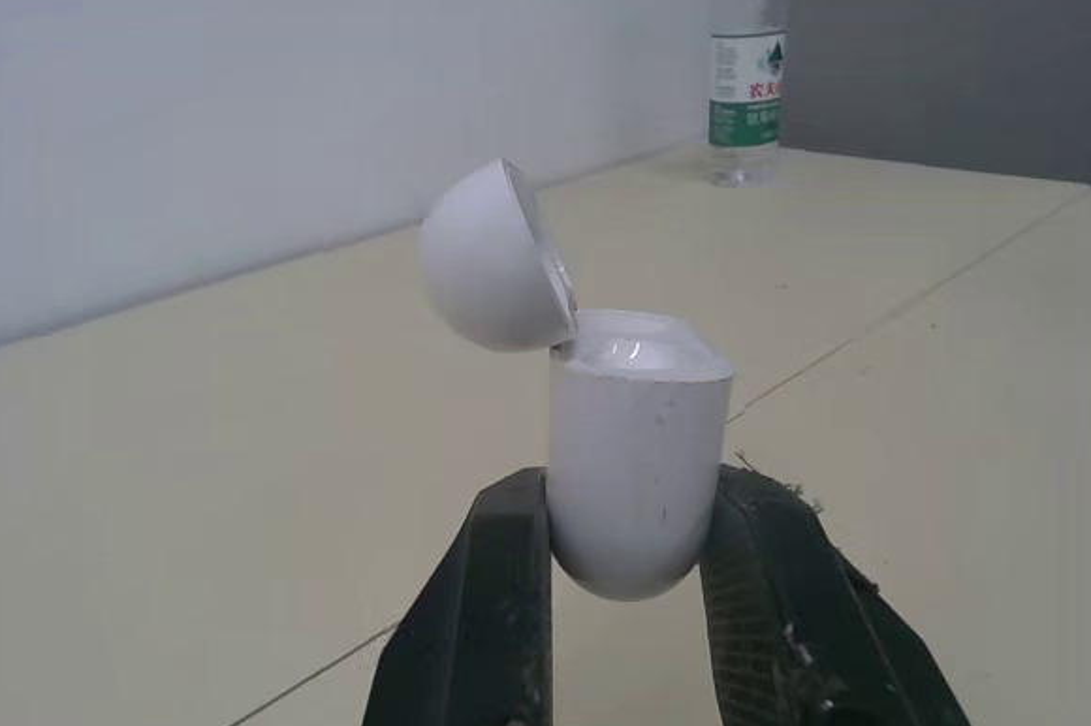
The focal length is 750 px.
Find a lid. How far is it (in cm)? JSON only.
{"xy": [495, 277], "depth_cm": 7.7}
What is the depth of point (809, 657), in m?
0.062
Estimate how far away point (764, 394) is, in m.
0.360
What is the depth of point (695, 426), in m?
0.080
